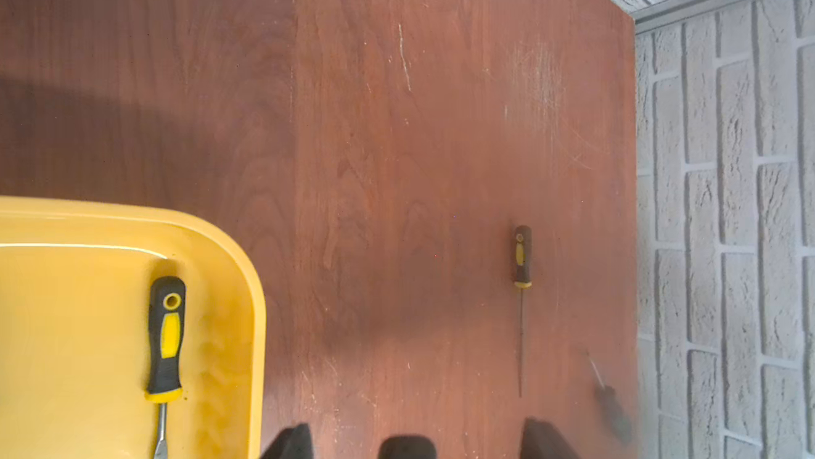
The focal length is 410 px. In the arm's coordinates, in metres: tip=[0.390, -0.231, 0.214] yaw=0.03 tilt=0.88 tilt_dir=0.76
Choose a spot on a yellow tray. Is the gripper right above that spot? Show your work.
Yellow tray: at (61, 263)
Spot straight below the gripper: (422, 434)
Error right in the image ≈ -0.060 m
Error up in the image ≈ 0.030 m
Image right, in the arm's axes = (cos(yaw), sin(yaw)) = (cos(0.03), sin(0.03)) = (1.000, 0.030)
Image up, in the arm's axes = (-sin(yaw), cos(yaw)) = (-0.030, 1.000)
Move = error right · image right + error up · image up = -0.060 · (1.000, 0.030) + 0.030 · (-0.030, 1.000) = (-0.061, 0.028) m
Goal = tip + move = (0.390, -0.231) + (-0.061, 0.028) = (0.329, -0.203) m
Length of the move = √((-0.061)² + 0.028²) = 0.067 m
Lined up (within 0.02 m)? 0.067 ≥ 0.02, so no
